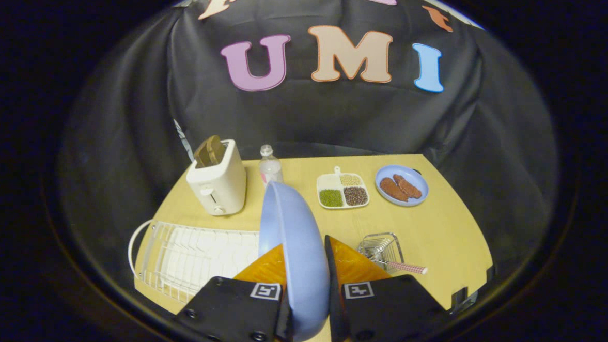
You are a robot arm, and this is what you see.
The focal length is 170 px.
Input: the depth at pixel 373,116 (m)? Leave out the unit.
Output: 0.703
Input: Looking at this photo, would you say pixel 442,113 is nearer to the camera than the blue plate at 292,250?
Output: No.
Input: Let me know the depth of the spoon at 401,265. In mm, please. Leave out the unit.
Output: 226
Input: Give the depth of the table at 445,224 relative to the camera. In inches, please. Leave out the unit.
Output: 14.9
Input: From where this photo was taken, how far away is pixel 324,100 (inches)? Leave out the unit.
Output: 26.6
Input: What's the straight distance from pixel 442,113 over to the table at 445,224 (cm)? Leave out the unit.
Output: 62.5
